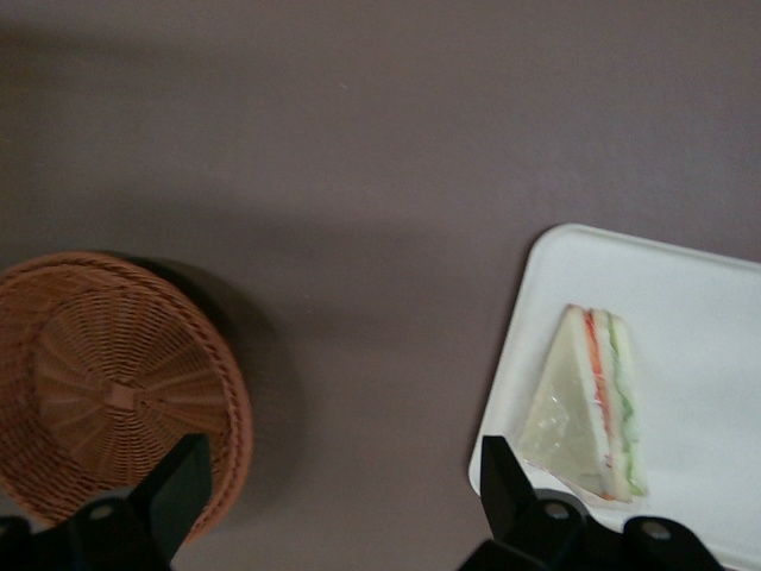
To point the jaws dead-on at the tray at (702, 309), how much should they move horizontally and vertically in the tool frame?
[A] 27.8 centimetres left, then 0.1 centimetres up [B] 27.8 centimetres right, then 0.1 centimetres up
B
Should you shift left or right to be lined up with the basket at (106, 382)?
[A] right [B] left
B
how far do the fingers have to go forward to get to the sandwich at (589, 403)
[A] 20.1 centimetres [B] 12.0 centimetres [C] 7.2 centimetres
A
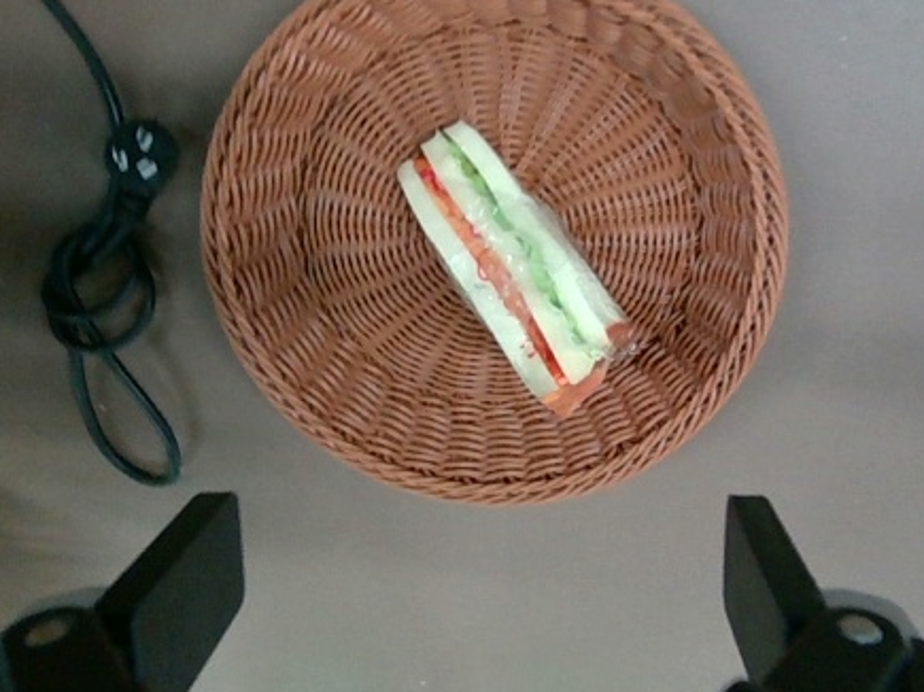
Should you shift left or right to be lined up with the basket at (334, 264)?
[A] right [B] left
B
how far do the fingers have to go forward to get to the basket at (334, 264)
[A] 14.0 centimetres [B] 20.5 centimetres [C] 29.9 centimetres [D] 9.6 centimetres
C
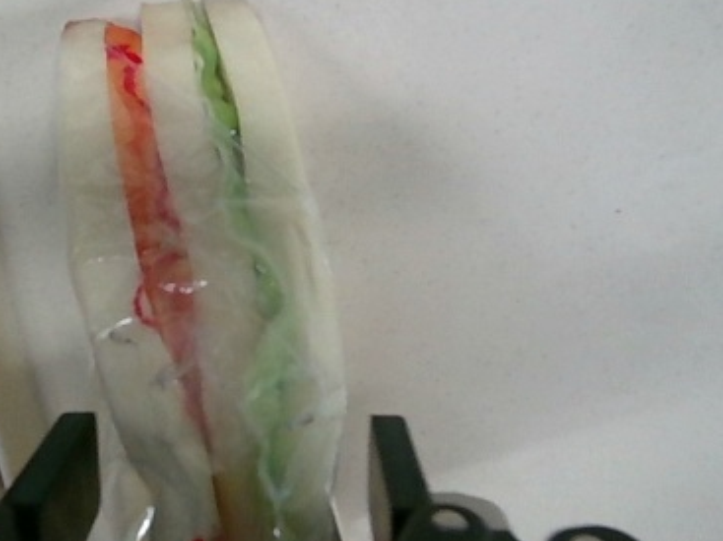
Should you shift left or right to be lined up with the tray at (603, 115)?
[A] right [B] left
A
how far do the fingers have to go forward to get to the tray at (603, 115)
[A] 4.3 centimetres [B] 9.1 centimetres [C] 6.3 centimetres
A
